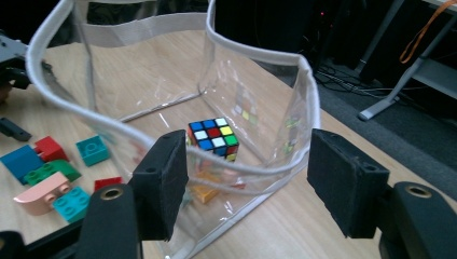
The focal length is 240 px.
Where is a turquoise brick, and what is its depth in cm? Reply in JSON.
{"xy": [93, 149], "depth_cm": 32.1}
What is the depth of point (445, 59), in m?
1.529
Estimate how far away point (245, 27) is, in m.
1.728
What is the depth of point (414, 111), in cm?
175.3
